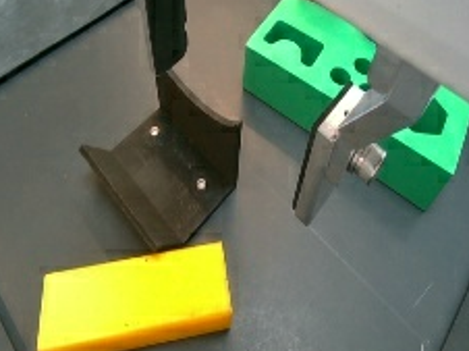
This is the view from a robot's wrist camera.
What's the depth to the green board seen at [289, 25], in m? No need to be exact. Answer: 0.39 meters
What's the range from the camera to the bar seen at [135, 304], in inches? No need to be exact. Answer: 10 inches
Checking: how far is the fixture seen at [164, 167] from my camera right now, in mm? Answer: 346 millimeters
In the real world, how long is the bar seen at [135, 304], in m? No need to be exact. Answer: 0.15 meters
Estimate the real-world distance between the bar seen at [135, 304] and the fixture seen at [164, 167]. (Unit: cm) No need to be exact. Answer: 12 centimeters
